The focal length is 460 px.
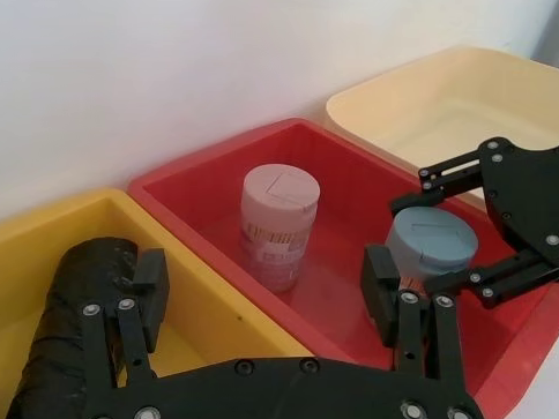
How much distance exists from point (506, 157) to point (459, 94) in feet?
1.36

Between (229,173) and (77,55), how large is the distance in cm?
15.1

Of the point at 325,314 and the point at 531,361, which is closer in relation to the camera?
the point at 531,361

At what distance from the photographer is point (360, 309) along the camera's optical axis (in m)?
0.34

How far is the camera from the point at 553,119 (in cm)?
58.5

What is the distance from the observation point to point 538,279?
224mm

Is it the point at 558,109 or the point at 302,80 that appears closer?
the point at 302,80

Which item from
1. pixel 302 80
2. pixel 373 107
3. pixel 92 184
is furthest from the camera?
pixel 373 107

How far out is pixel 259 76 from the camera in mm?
363

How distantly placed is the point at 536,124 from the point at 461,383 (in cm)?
57.9

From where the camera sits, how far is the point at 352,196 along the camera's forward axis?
0.39m

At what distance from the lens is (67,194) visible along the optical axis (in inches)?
10.68

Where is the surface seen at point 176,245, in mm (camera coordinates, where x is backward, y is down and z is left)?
(-258, 21, 59)

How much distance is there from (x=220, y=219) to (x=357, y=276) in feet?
0.40

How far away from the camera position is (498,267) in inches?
9.24

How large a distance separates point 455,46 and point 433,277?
0.46 meters

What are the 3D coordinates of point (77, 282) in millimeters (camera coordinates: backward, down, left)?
(-251, 41, 115)

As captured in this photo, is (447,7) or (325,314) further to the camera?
(447,7)

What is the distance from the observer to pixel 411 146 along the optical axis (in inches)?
22.54

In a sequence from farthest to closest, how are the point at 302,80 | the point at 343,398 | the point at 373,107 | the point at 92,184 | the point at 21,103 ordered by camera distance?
1. the point at 373,107
2. the point at 302,80
3. the point at 92,184
4. the point at 21,103
5. the point at 343,398

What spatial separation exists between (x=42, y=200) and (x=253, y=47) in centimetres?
18.8

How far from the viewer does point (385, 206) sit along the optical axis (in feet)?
1.22

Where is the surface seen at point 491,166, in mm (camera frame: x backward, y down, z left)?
(-264, -24, -119)
